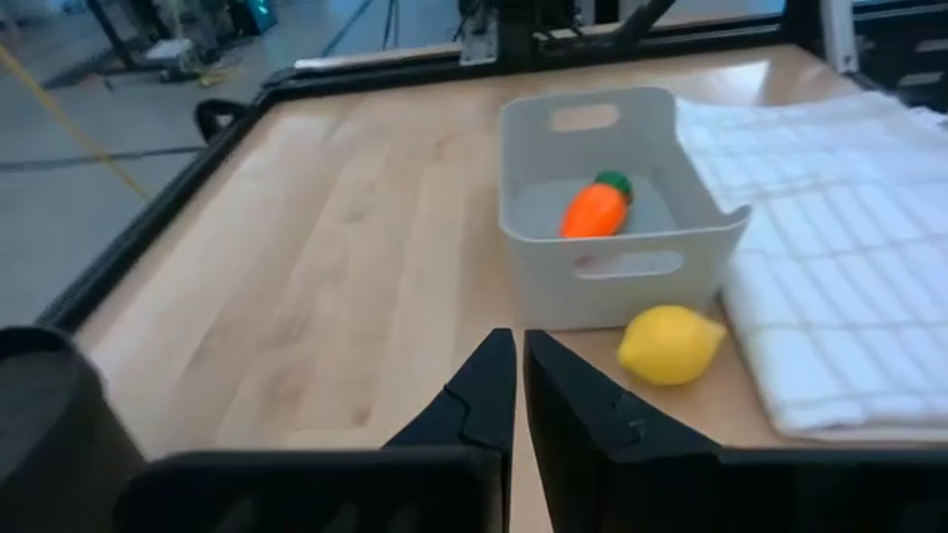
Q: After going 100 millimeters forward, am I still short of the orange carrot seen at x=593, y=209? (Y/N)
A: Y
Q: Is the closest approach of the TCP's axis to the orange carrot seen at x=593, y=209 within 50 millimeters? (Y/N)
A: N
